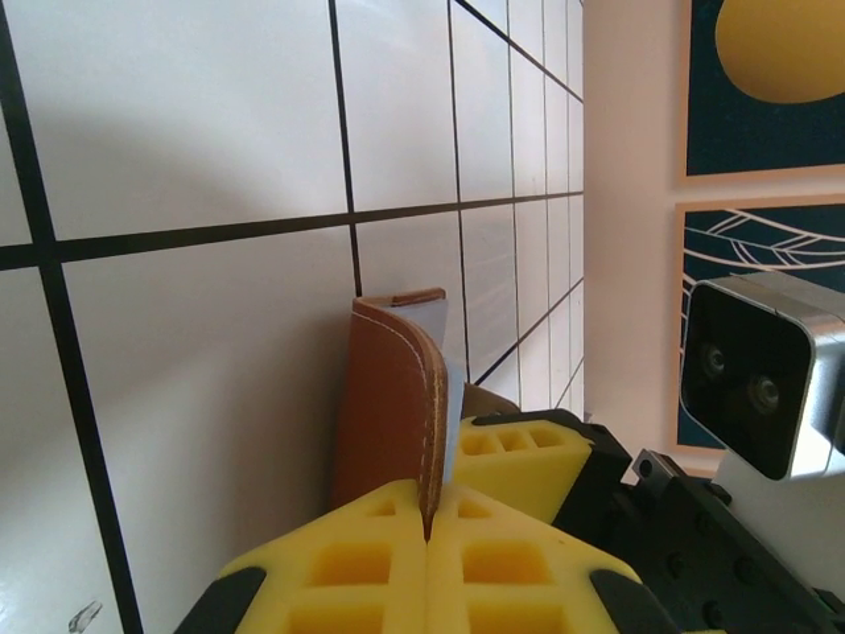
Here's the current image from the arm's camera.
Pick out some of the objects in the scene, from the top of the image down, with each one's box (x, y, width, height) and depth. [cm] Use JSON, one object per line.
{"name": "framed wall art", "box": [679, 0, 166, 181], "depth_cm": 57.4}
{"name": "framed wall art", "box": [669, 194, 176, 259], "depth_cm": 59.0}

